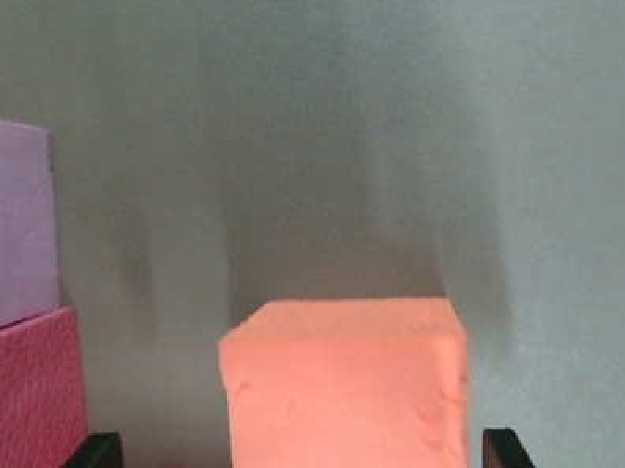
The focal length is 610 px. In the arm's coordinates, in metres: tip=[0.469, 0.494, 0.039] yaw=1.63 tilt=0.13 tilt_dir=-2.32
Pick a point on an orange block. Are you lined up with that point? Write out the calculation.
Orange block: pixel (351, 443)
Spot straight below the gripper: (304, 440)
Error right in the image ≈ 0.014 m
Error up in the image ≈ 0.007 m
Image right, in the arm's axes = (cos(yaw), sin(yaw)) = (cos(1.63), sin(1.63)) = (-0.059, 0.998)
Image up, in the arm's axes = (-sin(yaw), cos(yaw)) = (-0.998, -0.059)
Move = error right × image right + error up × image up = 0.014 × (-0.059, 0.998) + 0.007 × (-0.998, -0.059) = (-0.008, 0.014) m
Target = tip + move = (0.469, 0.494) + (-0.008, 0.014) = (0.461, 0.508) m
Distance to move = √((-0.008)² + 0.014²) = 0.016 m
Lined up (within 0.02 m)? 0.016 < 0.02, so yes
